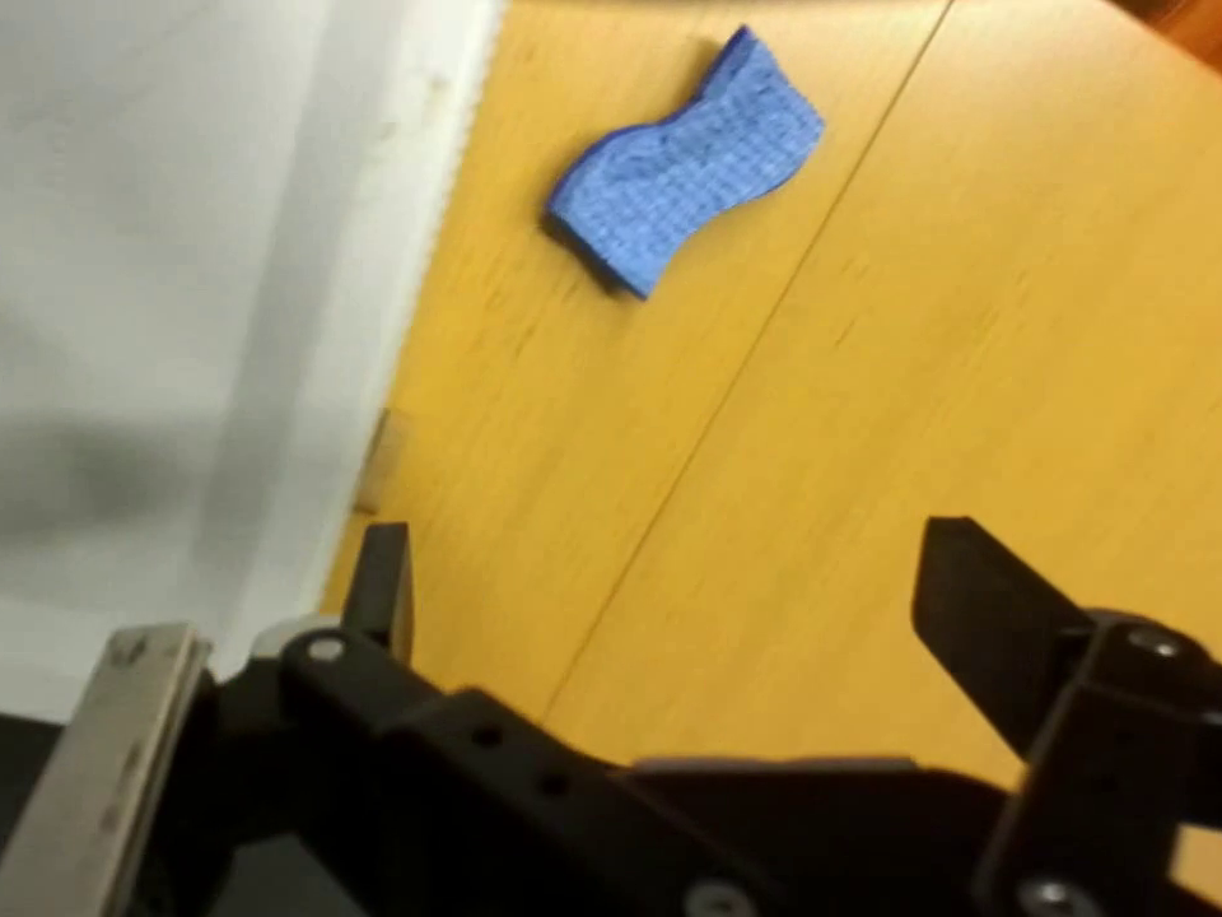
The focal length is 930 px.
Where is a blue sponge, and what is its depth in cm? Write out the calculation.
Position in the image: (688, 167)
Edges: (584, 250), (790, 80)
Span in pixels = sqrt((790 - 584)^2 + (250 - 80)^2) = 267 px
Actual span: about 11.3 cm
Distance = focal length * actual span / span in pixels = 930 * 11.3 / 267 = 39.4 cm
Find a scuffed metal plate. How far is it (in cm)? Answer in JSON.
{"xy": [102, 764], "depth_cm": 9.4}
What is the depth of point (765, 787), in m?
0.089
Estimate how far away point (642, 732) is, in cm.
53.5
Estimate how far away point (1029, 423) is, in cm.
48.9
